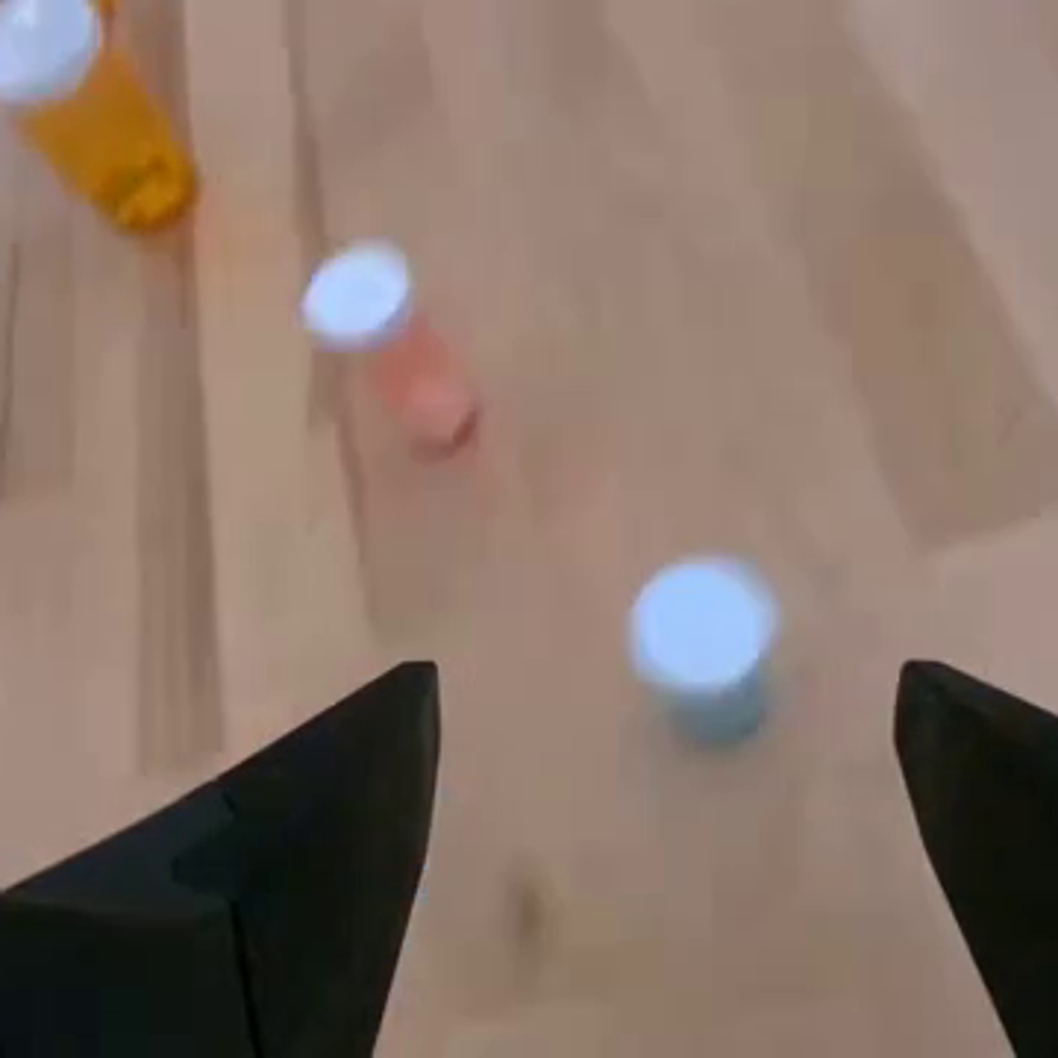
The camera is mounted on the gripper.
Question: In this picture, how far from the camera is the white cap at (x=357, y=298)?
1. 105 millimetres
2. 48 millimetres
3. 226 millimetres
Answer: 3

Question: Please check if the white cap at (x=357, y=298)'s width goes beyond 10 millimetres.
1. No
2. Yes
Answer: 2

